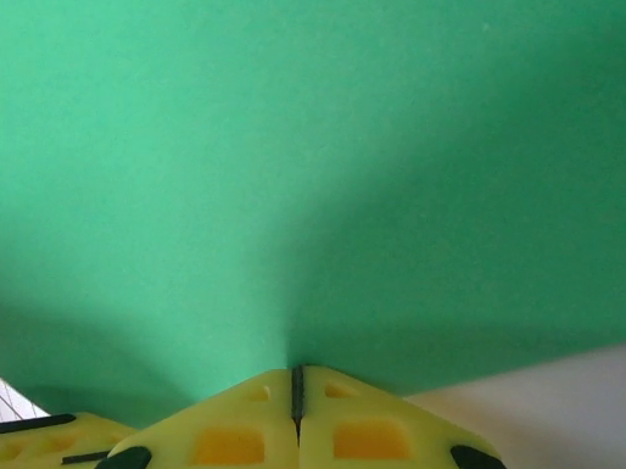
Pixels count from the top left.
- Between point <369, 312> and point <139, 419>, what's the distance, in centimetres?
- approximately 8.5 centimetres
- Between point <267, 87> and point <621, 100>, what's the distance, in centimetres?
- approximately 5.0 centimetres
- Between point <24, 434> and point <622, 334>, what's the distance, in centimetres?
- approximately 13.3 centimetres
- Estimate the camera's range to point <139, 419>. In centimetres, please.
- approximately 13.0 centimetres
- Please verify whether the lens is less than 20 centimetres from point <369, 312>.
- yep
